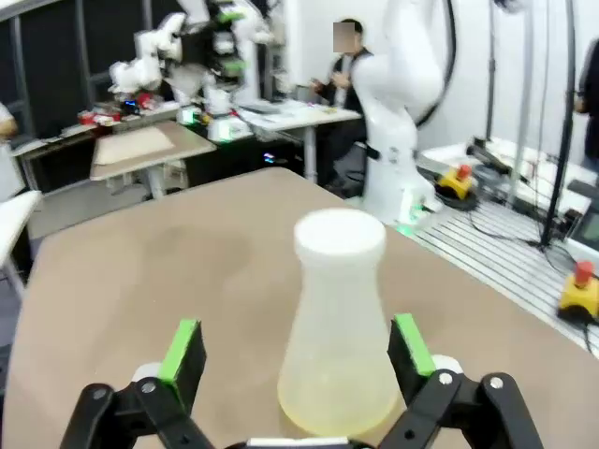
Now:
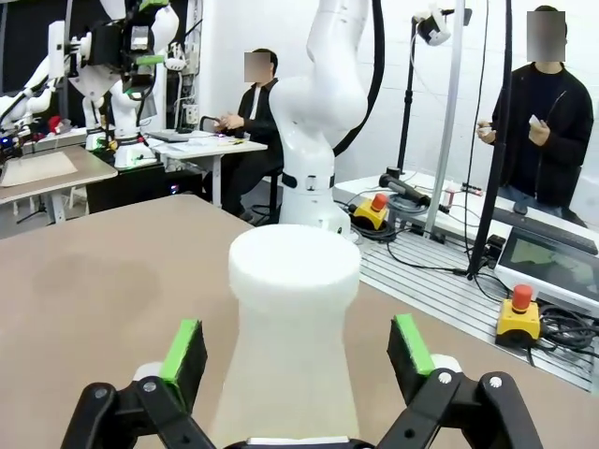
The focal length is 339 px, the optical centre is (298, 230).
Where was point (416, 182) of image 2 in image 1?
[502, 151]
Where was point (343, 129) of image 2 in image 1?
[421, 105]
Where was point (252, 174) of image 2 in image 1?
[344, 141]
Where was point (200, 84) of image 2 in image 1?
[290, 54]
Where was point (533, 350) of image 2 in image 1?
[589, 325]
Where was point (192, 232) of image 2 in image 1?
[284, 202]
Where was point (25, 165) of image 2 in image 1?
[120, 142]
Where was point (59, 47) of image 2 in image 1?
[153, 55]
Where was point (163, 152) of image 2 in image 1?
[256, 125]
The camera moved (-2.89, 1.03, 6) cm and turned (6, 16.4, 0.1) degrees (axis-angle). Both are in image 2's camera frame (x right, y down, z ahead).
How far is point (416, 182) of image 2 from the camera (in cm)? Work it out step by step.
Match in image 1: (502, 151)
Lens distortion: too large to triangulate
Depth ≈ 130.8 cm
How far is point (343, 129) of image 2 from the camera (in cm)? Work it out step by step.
Match in image 1: (421, 105)
Lens distortion: too large to triangulate
Depth ≈ 62.6 cm
